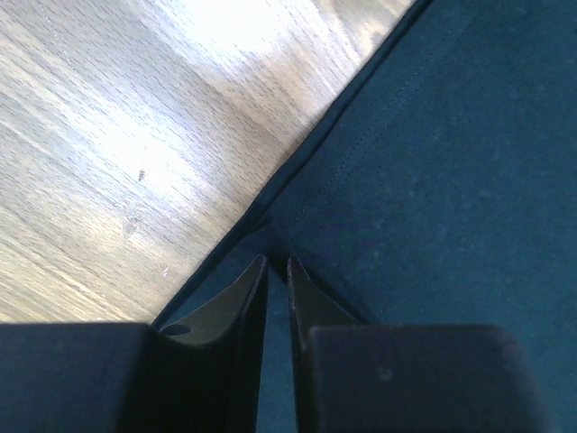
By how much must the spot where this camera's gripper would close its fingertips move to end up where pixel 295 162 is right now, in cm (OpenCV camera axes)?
(0.8, -4.4, 0.4)

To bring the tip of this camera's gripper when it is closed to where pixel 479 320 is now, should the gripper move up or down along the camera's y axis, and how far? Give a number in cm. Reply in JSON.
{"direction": "down", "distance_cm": 3.6}

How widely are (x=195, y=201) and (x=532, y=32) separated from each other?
0.515ft

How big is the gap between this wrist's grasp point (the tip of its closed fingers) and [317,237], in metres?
0.028

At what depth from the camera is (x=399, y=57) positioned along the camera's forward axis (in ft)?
0.464

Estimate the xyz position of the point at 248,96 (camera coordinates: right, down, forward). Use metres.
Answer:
(-0.017, -0.050, 0.143)

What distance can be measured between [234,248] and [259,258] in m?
0.025

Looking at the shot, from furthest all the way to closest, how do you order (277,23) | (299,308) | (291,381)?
(291,381) → (277,23) → (299,308)

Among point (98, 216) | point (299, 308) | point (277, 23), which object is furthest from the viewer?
point (98, 216)

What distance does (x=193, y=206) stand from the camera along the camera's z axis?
0.157 m

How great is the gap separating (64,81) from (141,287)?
94 millimetres

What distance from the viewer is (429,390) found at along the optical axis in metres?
0.030

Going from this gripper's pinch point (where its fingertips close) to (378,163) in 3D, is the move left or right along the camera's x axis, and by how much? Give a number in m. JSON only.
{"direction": "right", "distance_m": 0.045}

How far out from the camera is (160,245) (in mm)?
163

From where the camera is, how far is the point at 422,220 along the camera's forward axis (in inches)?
6.61

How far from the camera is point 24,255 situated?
15.9cm

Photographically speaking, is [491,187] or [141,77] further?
[491,187]

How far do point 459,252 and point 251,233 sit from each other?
0.340ft

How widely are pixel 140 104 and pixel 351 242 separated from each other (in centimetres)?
11.0

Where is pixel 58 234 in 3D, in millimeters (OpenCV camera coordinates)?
(-105, 6, 157)

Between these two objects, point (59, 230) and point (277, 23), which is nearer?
point (277, 23)

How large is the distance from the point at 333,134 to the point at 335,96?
16mm

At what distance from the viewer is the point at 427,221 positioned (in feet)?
0.552

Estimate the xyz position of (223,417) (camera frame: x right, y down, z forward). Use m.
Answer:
(-0.013, 0.039, 0.069)

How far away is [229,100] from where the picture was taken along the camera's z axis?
5.62 inches

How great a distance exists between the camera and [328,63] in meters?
0.141

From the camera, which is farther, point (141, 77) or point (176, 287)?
point (176, 287)
